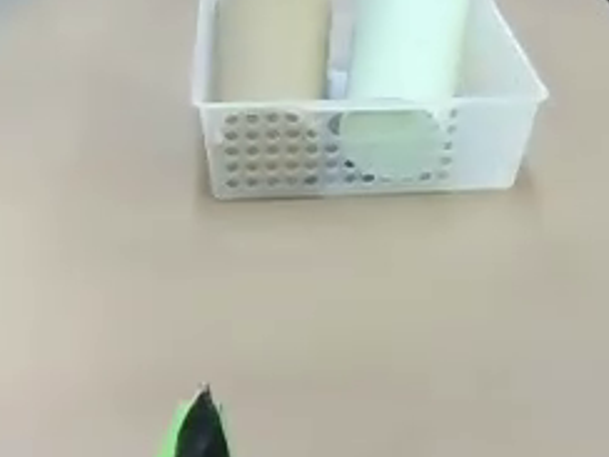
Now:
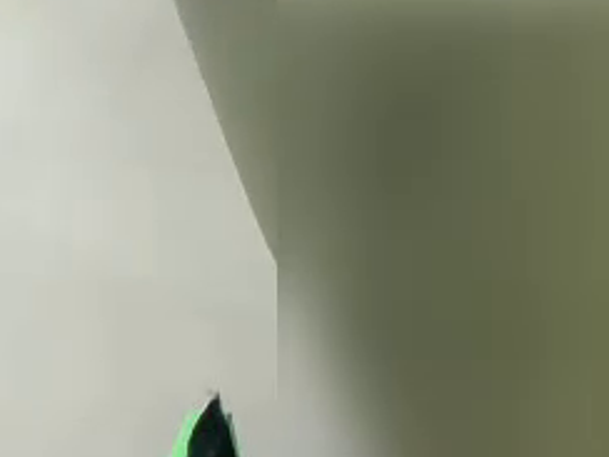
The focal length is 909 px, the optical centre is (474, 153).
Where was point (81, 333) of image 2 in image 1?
[89, 359]
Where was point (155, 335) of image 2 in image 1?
[137, 357]
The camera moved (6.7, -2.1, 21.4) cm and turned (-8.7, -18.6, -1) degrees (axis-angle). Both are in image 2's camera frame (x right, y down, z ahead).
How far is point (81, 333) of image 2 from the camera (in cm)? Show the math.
Match in image 1: (89, 359)
Lens distortion: too large to triangulate
Depth: about 24.4 cm
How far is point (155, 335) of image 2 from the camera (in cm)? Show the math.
Match in image 1: (137, 357)
Lens distortion: too large to triangulate
Depth: about 24.3 cm
